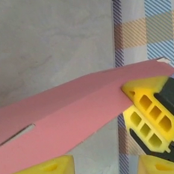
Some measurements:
The spot at <66, 162> and the paper box at <54, 113> sit about 2.8 inches from each other.
The paper box at <54, 113> has a depth from the camera of 6.0 inches.
Taking the spot at <66, 162> as the reference, the spot at <26, 133> is farther away by 2.0 inches.
The estimated depth of the spot at <102, 121> from the camera is 6.4 inches.
The spot at <157, 10> appears at a camera distance of 27.9 inches.
Measured in 3D, the distance from the spot at <157, 10> to the spot at <40, 27> is 15.1 inches.
